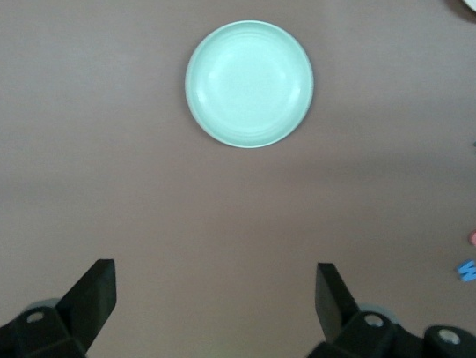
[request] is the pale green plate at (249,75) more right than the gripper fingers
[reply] yes
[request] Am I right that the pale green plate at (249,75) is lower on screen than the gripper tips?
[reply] no
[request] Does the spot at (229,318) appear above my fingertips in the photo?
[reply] no
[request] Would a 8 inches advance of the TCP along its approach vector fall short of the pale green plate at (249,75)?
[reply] yes
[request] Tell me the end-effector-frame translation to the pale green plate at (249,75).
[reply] right: 1.1 inches, up: 5.9 inches and forward: 16.1 inches
